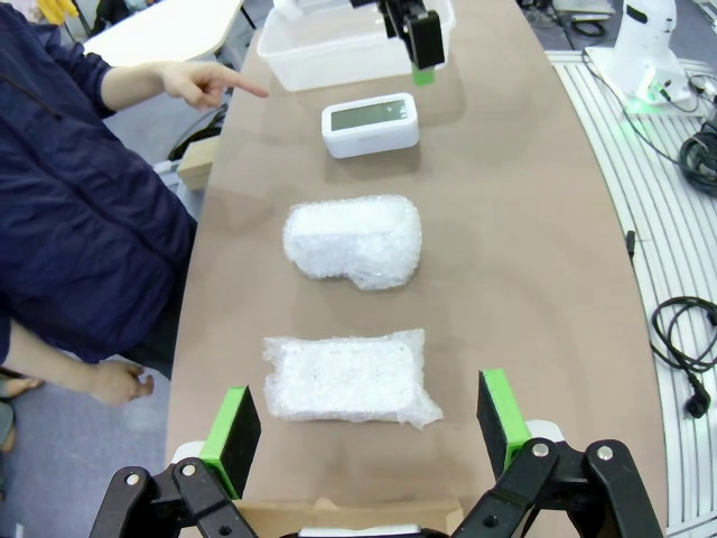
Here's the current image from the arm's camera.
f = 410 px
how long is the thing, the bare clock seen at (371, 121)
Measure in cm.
13.6 centimeters.

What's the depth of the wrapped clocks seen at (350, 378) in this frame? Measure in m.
0.394 meters.

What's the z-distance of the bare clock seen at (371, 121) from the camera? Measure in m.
0.545 meters.

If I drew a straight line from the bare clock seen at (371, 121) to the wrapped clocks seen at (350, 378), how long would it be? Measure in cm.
35.3 centimeters.

